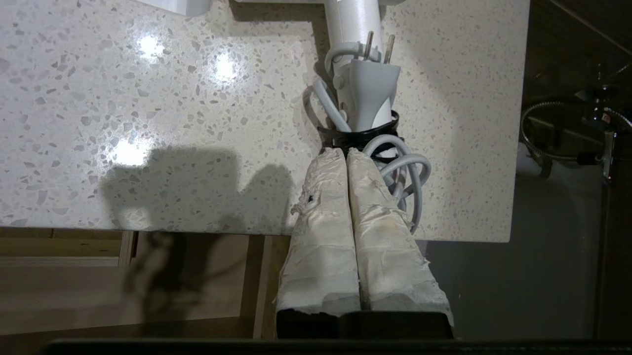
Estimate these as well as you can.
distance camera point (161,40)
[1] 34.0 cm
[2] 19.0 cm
2
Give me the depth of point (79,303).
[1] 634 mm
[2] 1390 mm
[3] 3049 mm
1
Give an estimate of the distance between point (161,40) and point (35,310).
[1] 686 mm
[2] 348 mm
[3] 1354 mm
1
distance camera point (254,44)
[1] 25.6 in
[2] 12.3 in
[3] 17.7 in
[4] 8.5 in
4
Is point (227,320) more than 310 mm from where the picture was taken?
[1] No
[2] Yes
2
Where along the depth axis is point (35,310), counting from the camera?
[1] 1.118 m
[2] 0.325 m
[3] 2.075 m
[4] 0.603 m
4
